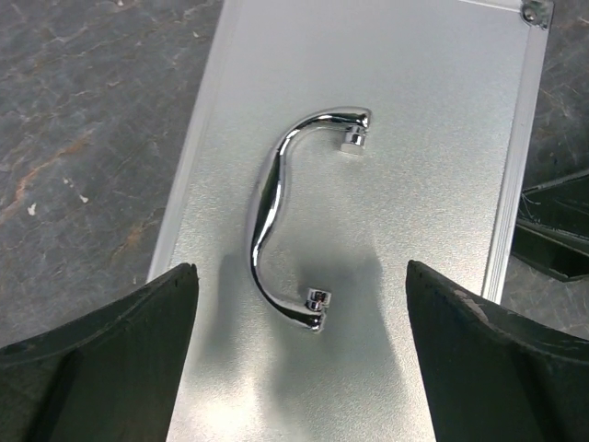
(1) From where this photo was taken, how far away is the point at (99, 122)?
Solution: About 14.2 in
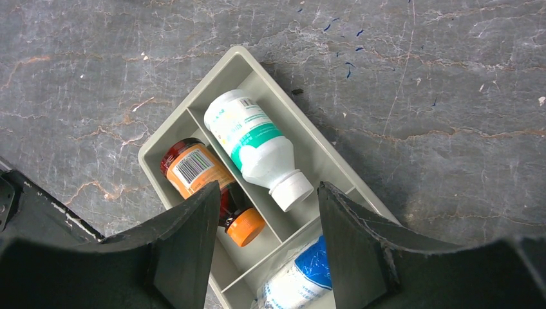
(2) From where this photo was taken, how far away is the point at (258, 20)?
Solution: About 10.3 in
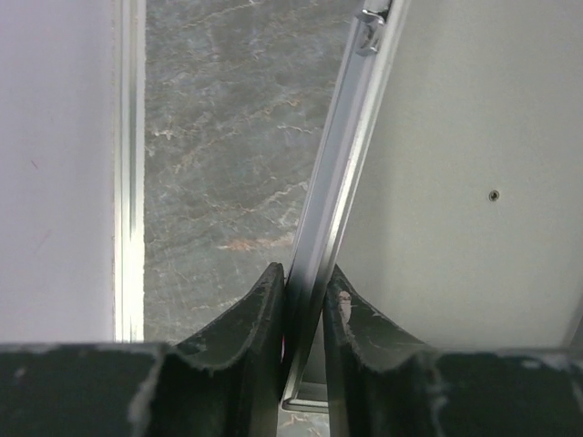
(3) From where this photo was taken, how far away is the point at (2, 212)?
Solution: About 13.5 in
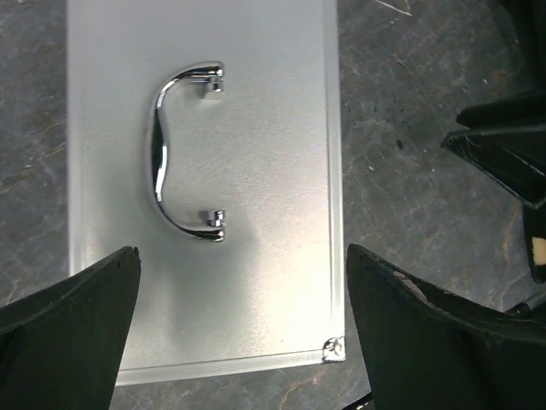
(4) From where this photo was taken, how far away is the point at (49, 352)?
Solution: About 3.0 in
